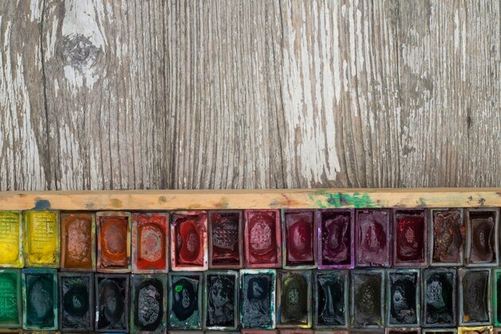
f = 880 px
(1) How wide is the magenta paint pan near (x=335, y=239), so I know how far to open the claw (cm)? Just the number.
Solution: 1.8
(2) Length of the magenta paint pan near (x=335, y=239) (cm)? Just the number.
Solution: 3.0
